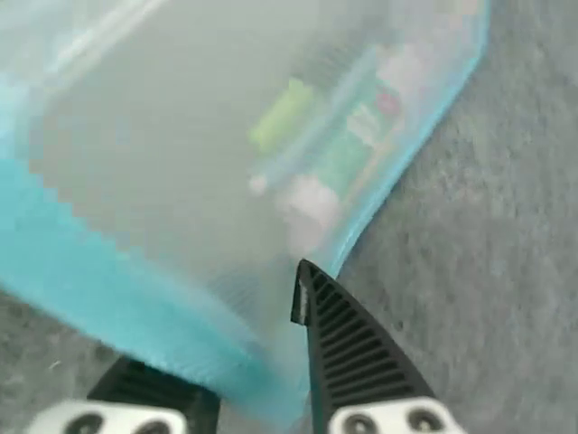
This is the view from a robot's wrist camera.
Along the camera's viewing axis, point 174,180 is 14.7 cm out.
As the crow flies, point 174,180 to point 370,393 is 10.2 cm.
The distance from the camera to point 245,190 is 15.5 cm.
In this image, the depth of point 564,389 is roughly 21.6 cm.
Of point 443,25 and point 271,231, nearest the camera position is point 271,231.
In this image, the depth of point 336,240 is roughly 16.7 cm.
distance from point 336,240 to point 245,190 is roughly 4.3 cm
